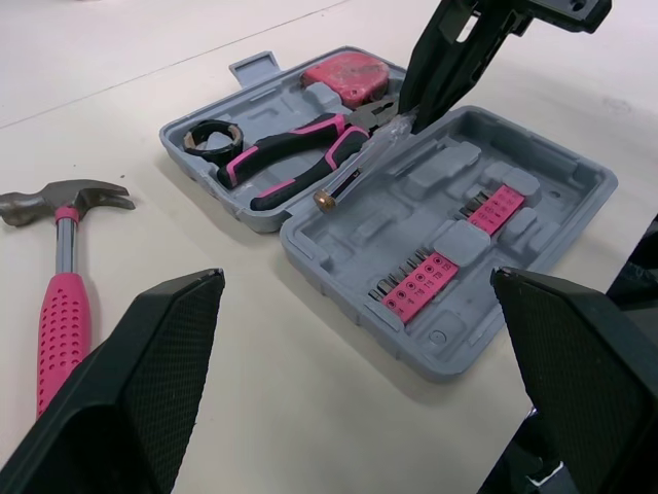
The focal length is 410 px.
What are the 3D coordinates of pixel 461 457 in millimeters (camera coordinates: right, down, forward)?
(56, 88, 169)

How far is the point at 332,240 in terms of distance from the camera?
0.227 m

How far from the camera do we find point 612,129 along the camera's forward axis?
0.318 metres

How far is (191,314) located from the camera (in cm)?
8.0

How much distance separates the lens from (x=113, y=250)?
239 millimetres

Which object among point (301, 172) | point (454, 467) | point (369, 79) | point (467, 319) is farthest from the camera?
point (369, 79)

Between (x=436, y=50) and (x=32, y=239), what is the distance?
0.260 meters

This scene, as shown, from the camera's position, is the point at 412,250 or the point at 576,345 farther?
the point at 412,250

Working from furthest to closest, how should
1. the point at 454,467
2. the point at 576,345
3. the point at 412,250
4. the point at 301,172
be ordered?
the point at 301,172, the point at 412,250, the point at 454,467, the point at 576,345

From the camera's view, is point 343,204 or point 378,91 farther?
point 378,91

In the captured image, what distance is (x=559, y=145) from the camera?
0.914 ft

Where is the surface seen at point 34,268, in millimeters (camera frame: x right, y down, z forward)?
(-168, 11, 230)

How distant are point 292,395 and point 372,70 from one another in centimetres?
27.1

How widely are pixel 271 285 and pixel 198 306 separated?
0.457ft

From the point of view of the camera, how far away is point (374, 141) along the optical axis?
9.19 inches

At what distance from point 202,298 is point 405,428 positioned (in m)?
0.128

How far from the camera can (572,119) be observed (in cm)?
32.5

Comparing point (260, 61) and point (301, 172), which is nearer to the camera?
point (301, 172)

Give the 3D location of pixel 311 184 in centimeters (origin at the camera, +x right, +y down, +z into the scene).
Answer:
(-1.1, -3.9, 25.3)

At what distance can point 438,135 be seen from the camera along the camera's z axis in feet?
0.951

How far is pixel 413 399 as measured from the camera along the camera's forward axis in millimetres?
183

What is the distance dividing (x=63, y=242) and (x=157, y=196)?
6.2 cm

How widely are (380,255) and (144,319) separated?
0.169m
